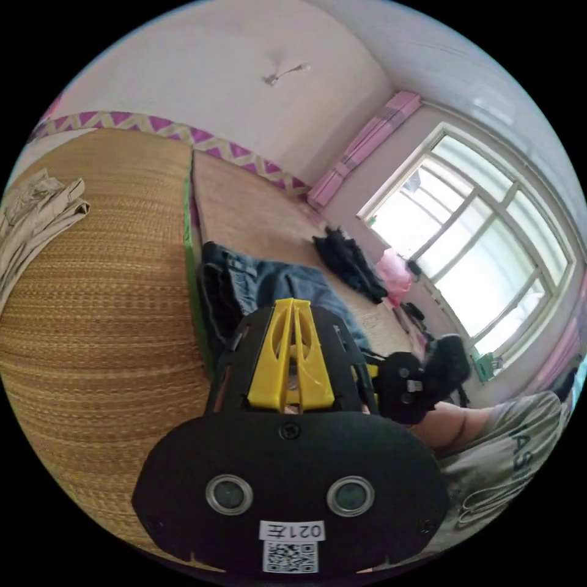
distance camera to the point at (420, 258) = 8 ft
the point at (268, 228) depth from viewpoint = 4 ft
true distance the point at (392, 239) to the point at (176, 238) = 10 ft
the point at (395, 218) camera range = 8 ft
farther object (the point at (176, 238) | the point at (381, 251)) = The point at (381, 251)
